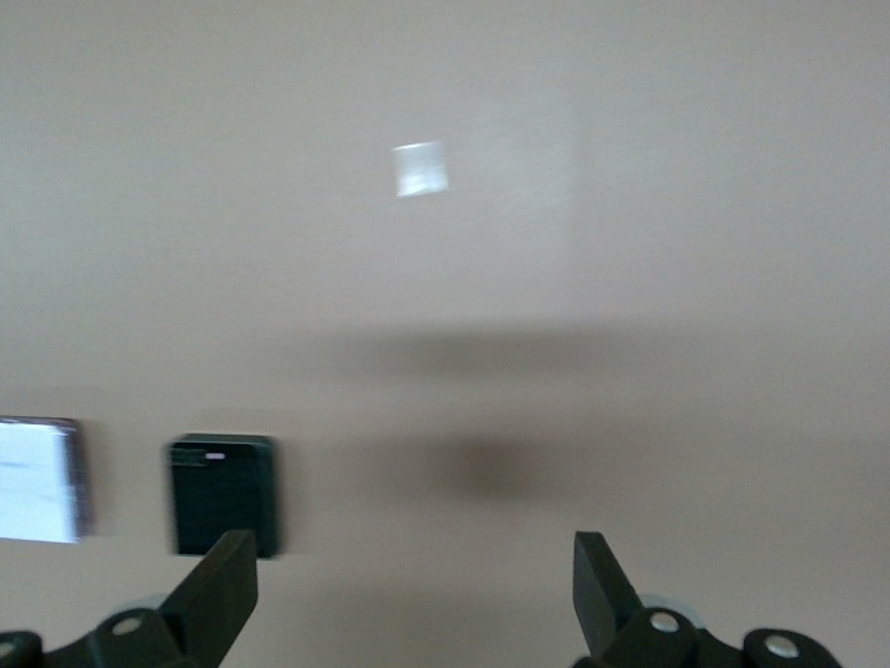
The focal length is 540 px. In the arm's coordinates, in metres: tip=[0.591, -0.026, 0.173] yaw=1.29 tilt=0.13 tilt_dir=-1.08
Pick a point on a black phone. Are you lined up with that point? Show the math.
Black phone: pixel (224, 496)
Going straight down, the gripper lands at: (460, 385)
Error right in the picture ≈ -0.160 m
Error up in the picture ≈ -0.074 m
Picture right, in the arm's axes = (cos(yaw), sin(yaw)) = (cos(1.29), sin(1.29)) = (0.277, 0.961)
Picture up, in the arm's axes = (-sin(yaw), cos(yaw)) = (-0.961, 0.277)
Move = error right * picture right + error up * picture up = -0.160 * (0.277, 0.961) + (-0.074) * (-0.961, 0.277) = (0.027, -0.174) m
Goal = tip + move = (0.591, -0.026) + (0.027, -0.174) = (0.618, -0.200) m
Length of the move = sqrt(0.027^2 + (-0.174)^2) = 0.176 m
Lined up (within 0.02 m)? 0.176 >= 0.02, so no
